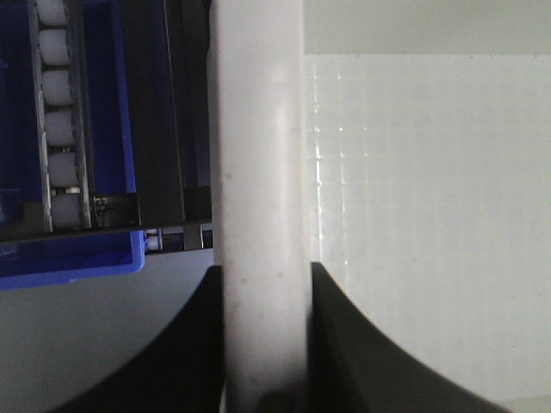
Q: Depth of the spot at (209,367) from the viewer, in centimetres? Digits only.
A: 7.8
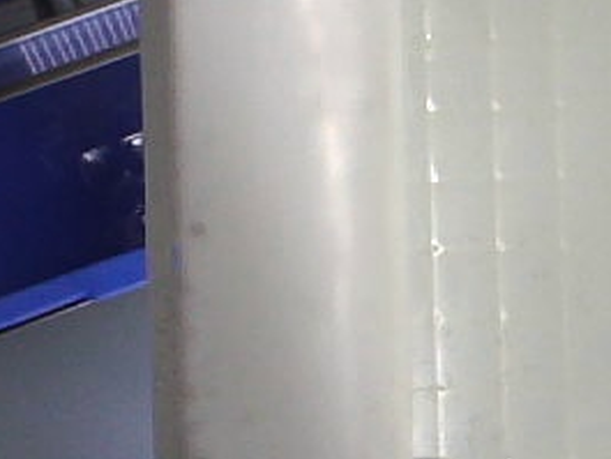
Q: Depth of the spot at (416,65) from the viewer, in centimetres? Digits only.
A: 31.5
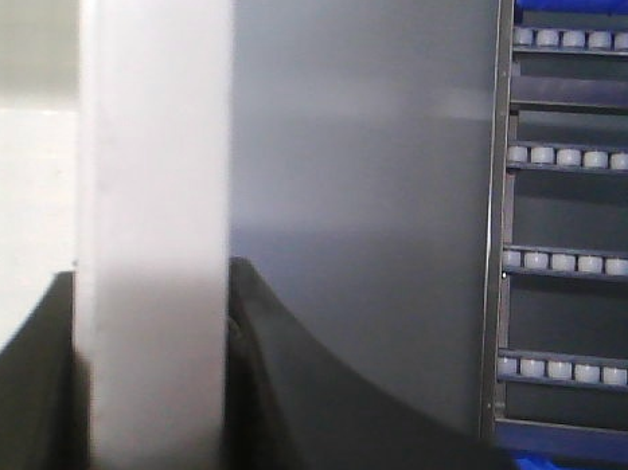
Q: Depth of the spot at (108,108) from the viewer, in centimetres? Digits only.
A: 7.9
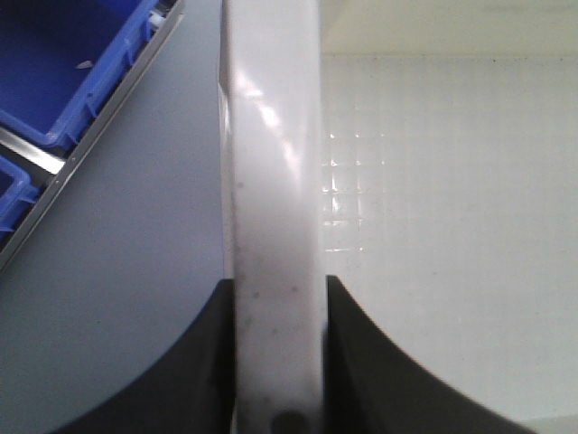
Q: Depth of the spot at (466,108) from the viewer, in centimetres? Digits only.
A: 31.3
